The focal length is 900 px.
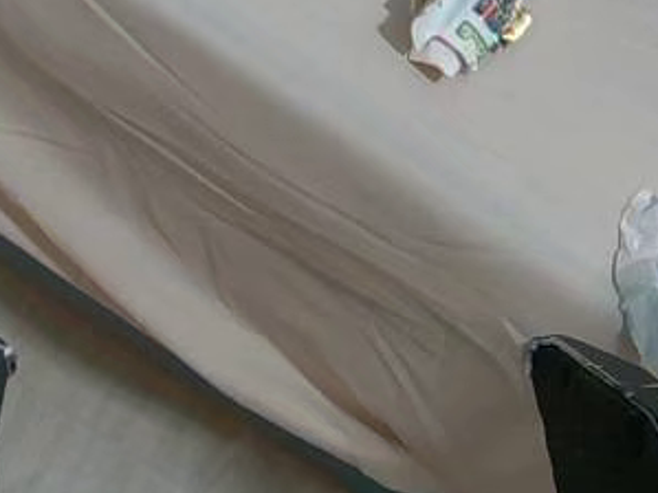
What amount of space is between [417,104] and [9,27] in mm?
179

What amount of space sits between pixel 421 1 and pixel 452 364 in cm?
16.6

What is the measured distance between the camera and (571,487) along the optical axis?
109 mm

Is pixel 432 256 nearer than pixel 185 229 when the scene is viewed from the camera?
Yes

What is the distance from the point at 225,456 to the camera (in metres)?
0.734

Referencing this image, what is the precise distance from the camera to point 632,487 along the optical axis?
0.306 ft

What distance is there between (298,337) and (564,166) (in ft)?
0.523

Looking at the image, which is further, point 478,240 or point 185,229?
point 185,229

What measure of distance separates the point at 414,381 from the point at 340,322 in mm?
48

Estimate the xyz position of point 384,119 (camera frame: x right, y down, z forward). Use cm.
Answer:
(2.1, -5.2, 37.0)

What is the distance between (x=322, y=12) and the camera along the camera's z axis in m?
0.375

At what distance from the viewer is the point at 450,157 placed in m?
0.376

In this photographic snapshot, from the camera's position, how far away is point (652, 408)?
93 mm

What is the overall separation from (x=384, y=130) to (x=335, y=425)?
7.98 inches

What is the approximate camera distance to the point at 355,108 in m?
0.366

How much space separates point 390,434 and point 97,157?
0.723 ft

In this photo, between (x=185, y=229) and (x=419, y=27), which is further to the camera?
(x=185, y=229)

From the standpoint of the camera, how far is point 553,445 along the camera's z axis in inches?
4.45

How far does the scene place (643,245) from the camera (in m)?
0.391

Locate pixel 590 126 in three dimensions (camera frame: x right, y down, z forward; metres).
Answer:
(0.112, -0.053, 0.408)

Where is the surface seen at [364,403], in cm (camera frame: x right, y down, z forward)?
(1.7, 8.3, 48.9)
